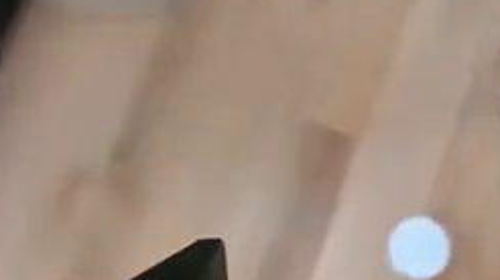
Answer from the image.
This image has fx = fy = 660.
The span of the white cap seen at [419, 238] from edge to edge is 2.5cm.
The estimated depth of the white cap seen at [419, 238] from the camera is 27.5cm.
